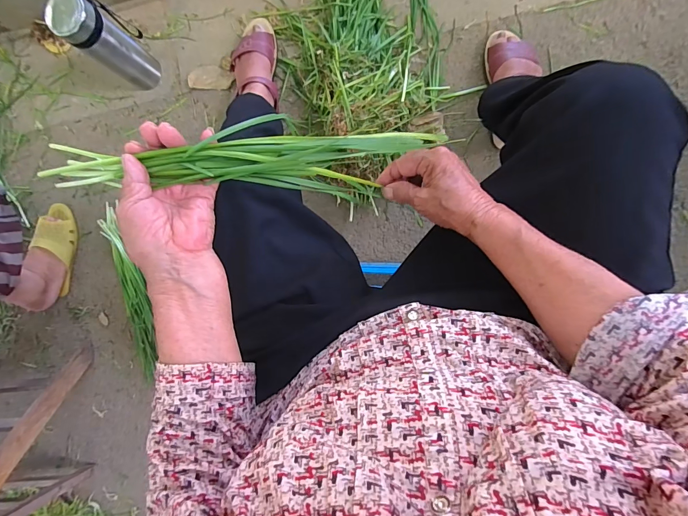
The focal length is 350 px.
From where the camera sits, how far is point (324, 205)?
2.667 feet

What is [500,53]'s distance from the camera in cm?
72.5

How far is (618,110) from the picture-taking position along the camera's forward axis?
0.313 m

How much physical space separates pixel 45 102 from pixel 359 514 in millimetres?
1168

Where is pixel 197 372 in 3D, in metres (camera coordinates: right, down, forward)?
(-0.120, 0.093, 0.279)

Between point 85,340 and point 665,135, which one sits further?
point 85,340

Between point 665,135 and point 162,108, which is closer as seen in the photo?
point 665,135

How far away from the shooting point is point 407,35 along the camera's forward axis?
76.4 cm

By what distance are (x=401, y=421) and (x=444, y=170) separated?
232 millimetres

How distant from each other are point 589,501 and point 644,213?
0.838 feet

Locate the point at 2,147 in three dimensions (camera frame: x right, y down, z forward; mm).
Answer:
(-925, -300, 885)

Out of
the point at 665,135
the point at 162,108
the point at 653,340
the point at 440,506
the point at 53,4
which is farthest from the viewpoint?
the point at 162,108

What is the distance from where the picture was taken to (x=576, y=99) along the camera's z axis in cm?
33.7

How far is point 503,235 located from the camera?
0.325 m

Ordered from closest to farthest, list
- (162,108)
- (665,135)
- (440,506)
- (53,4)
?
(440,506) < (665,135) < (53,4) < (162,108)

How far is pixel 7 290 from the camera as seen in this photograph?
0.725 metres

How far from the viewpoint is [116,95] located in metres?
0.851

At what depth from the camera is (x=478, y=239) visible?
1.125ft

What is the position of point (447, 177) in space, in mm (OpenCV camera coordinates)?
(99, -79, 348)

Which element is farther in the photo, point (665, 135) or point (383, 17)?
point (383, 17)

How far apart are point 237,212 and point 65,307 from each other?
78.1 centimetres

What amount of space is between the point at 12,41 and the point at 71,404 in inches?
38.69

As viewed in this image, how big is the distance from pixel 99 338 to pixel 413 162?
92.8 cm
